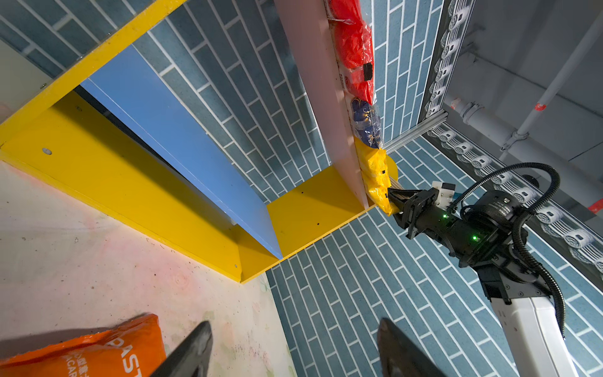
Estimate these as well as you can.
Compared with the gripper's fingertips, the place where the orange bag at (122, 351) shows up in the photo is lower.
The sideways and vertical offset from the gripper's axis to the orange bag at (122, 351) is 18 cm left and 14 cm down.
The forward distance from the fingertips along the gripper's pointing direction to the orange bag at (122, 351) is 8 cm.
